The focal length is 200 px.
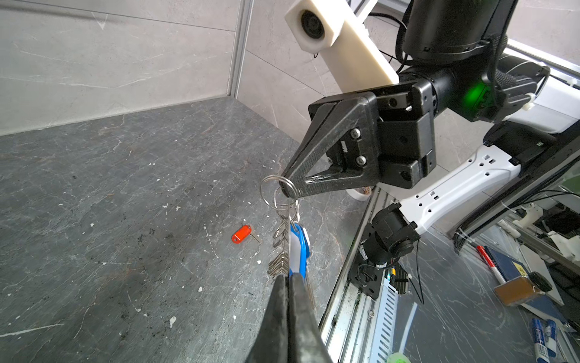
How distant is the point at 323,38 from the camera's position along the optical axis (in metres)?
0.14

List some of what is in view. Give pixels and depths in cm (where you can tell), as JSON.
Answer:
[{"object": "blue-tagged key", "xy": [300, 248]}, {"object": "red-tagged key", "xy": [242, 233], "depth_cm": 43.7}, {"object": "table", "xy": [125, 220], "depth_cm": 37.9}, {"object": "keyring", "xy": [275, 196]}, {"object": "chain", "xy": [283, 264]}]

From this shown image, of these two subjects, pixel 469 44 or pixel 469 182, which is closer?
pixel 469 44

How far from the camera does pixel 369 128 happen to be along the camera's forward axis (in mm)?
147

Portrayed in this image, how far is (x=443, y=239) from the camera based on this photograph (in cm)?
67.0

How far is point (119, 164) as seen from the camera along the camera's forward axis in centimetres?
46.1

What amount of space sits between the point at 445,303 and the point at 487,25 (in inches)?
22.33

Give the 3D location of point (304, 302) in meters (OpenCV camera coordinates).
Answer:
(0.006, 0.047, 0.079)

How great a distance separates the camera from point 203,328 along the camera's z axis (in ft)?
1.01

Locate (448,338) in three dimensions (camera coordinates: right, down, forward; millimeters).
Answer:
(335, 329, 428)

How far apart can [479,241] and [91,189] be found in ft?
3.71

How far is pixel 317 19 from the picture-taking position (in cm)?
13.3

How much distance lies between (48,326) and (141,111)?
52.6 centimetres

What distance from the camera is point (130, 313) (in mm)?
291

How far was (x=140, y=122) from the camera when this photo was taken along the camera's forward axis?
0.58m

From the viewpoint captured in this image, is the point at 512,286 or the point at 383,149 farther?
the point at 512,286

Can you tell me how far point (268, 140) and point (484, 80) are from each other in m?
0.62

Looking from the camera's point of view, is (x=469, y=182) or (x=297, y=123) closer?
(x=469, y=182)
